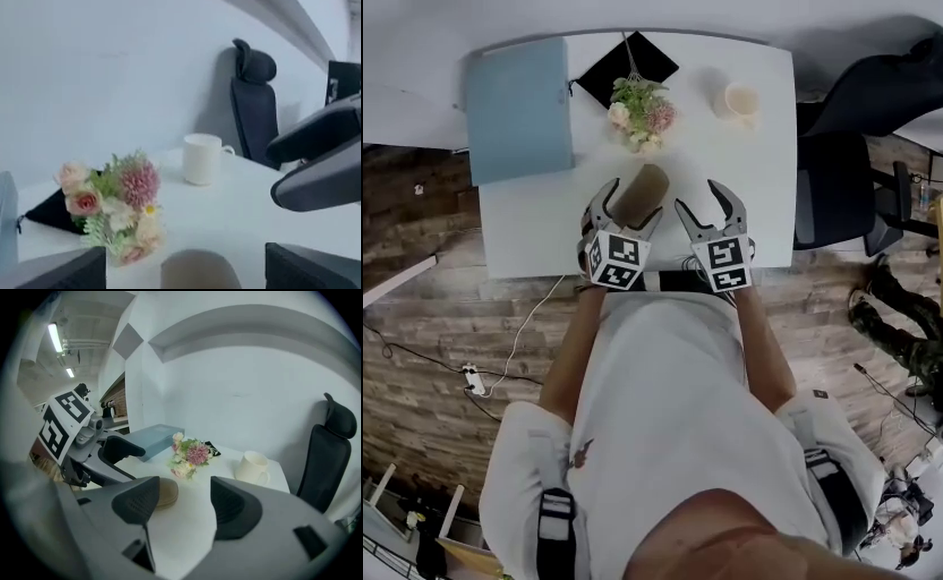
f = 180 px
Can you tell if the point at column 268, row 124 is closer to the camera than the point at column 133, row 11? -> no
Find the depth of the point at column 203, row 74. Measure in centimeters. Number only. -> 68.8
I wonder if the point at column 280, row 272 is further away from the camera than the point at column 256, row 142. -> no
